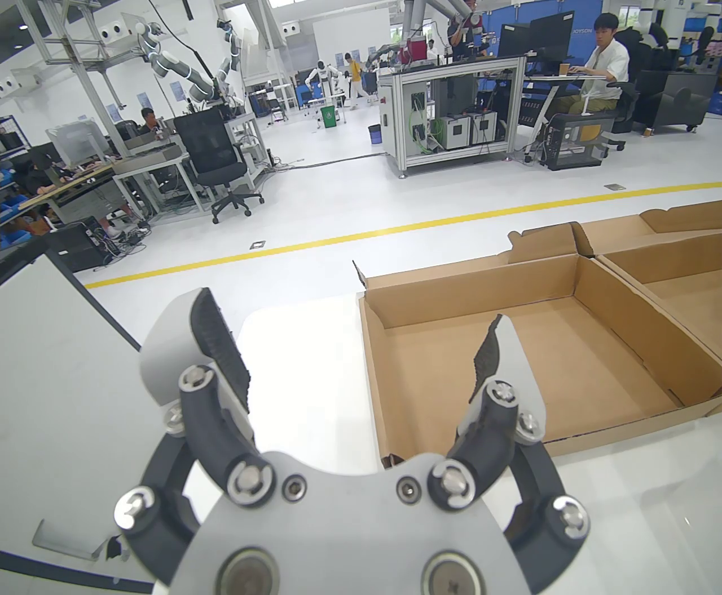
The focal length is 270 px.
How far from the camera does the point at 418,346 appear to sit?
1.217 feet

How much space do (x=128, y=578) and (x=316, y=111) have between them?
731.9 cm

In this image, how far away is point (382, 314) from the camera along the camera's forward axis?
39.9 cm

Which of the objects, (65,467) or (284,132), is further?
(284,132)

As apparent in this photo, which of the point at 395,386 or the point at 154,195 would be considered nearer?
the point at 395,386

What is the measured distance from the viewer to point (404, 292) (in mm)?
389

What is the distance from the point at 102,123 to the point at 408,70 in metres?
4.427

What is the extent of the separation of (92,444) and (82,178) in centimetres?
369.6

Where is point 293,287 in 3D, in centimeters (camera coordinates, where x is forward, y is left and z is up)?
(177.7, 38.3, 8.9)

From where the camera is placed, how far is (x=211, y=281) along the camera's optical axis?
2018 millimetres

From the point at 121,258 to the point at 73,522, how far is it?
3.181 metres

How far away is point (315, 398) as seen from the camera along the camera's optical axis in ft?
1.148

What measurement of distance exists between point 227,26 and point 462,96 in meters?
3.352

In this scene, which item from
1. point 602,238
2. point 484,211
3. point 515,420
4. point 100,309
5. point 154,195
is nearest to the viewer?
point 515,420

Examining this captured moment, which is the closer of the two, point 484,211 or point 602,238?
point 602,238

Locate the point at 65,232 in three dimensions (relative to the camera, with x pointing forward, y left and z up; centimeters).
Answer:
(242.7, 278.9, 66.3)

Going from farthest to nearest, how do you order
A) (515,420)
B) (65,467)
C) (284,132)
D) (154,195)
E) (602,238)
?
(284,132) → (154,195) → (602,238) → (65,467) → (515,420)

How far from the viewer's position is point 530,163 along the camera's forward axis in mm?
2688

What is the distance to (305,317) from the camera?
1.532 ft

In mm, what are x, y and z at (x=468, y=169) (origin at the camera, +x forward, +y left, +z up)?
(2775, -1220, 1382)

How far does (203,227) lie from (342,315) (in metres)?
2.987

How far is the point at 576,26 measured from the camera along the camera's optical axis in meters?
2.295

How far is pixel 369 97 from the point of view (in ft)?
18.489
